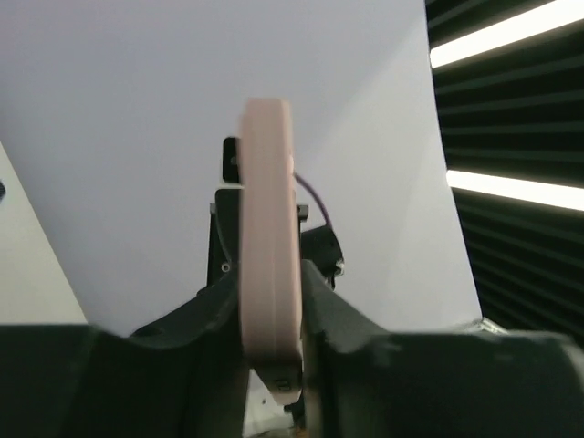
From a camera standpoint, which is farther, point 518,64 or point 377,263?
point 518,64

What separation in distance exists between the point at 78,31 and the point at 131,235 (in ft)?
1.334

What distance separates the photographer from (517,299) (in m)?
2.618

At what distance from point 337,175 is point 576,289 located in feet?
6.764

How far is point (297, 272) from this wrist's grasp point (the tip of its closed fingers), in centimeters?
6.3

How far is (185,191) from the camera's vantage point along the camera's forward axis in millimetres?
773

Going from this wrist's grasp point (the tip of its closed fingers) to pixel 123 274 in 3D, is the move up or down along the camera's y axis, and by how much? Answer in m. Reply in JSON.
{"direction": "down", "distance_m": 0.095}

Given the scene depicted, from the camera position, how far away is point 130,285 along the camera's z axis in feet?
2.592

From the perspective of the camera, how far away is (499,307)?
9.345 feet

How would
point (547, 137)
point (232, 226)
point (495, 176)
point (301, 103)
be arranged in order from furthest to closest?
point (495, 176), point (547, 137), point (301, 103), point (232, 226)

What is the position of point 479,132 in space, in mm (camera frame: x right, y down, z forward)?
(1298, -619, 2439)

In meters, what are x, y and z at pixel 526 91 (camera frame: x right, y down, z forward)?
(1.324, -0.738, 1.990)

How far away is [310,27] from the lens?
78.6cm

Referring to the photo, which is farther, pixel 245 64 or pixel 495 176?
pixel 495 176

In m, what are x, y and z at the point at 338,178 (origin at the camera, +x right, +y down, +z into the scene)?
(0.116, -0.108, 0.871)

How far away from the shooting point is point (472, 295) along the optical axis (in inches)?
40.01

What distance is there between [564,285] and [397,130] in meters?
2.013

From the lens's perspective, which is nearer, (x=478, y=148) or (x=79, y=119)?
(x=79, y=119)

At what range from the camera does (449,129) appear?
2720 mm

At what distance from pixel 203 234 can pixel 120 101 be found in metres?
0.317

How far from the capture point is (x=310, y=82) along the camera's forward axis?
810 mm

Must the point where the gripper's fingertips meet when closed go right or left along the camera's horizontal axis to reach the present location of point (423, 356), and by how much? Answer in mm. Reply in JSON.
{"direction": "right", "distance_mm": 17}

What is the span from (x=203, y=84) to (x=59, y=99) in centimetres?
27.5

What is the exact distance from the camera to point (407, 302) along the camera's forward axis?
97.9 cm

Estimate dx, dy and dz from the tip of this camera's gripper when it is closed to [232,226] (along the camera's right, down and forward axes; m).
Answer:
(-0.038, -0.014, 0.119)

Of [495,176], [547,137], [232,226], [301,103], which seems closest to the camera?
[232,226]

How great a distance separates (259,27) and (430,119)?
472 mm
